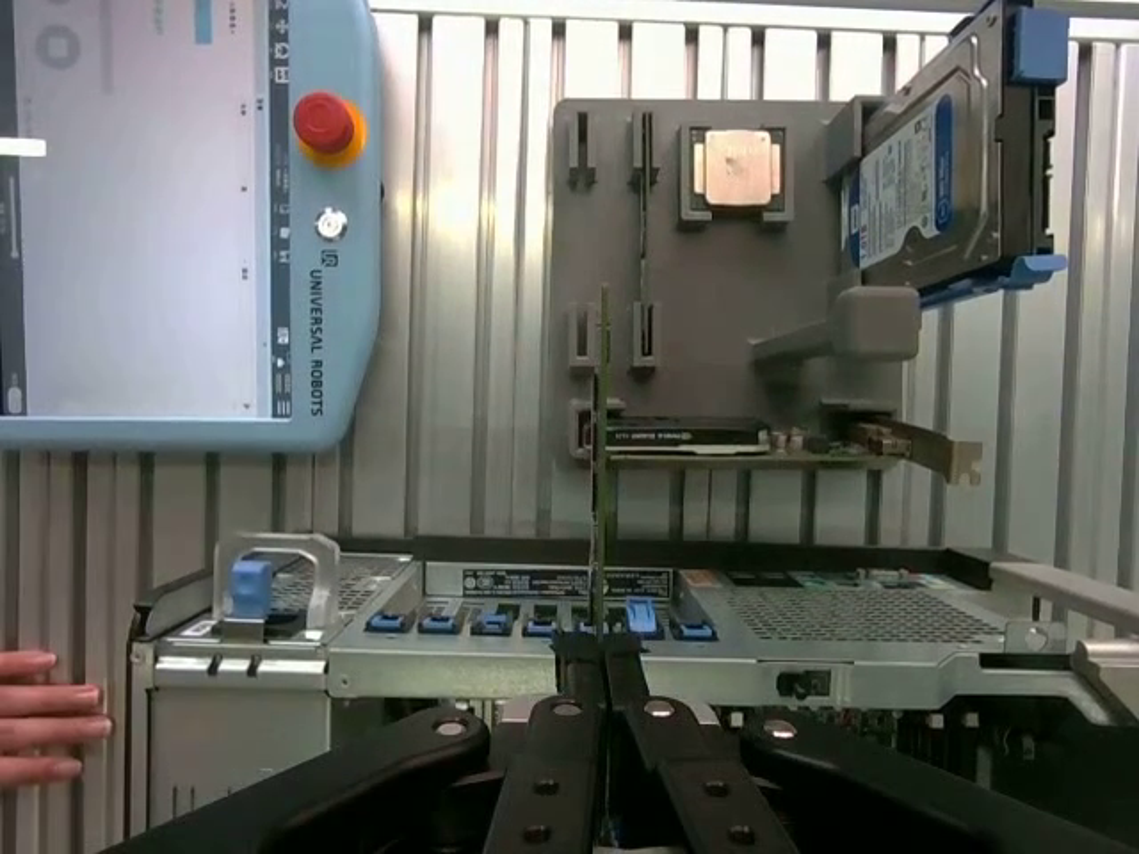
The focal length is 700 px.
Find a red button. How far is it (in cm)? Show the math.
Pixel: (323, 123)
Opposite edges: (324, 93), (324, 153)
Span in pixels = 153 - 93 = 60 px
Real span ≈ 3.0 cm
Distance = focal length × real span / span in pixels = 700 × 3.0 / 60 = 35.0 cm
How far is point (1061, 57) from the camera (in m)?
0.26
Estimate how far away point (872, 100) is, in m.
0.37
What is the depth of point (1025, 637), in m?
0.27
